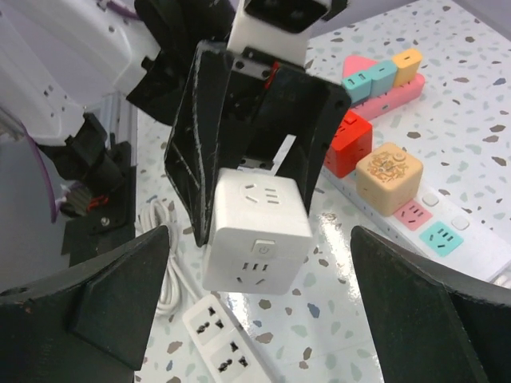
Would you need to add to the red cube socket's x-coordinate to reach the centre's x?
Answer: no
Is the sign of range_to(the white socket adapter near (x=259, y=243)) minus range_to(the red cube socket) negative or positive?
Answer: negative
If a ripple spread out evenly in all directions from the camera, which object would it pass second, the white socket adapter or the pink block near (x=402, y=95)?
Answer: the pink block
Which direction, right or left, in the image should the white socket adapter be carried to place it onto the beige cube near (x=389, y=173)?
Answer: right
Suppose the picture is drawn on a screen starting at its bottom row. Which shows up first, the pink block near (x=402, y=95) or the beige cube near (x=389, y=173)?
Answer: the beige cube
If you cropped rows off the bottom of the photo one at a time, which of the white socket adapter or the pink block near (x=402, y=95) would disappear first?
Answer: the white socket adapter
